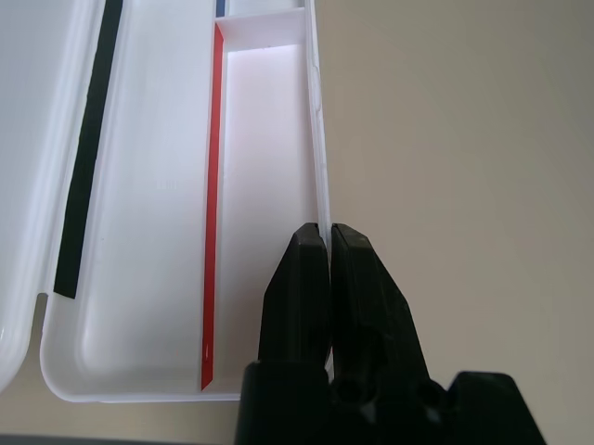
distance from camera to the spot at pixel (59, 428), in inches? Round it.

5 in

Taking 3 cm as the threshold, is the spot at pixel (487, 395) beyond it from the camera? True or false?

true

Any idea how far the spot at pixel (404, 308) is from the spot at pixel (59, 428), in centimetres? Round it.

13 cm

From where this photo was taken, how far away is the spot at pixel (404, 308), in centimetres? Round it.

8 cm

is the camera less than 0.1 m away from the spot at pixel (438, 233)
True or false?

false

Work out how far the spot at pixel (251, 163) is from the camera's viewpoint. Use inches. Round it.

6 in

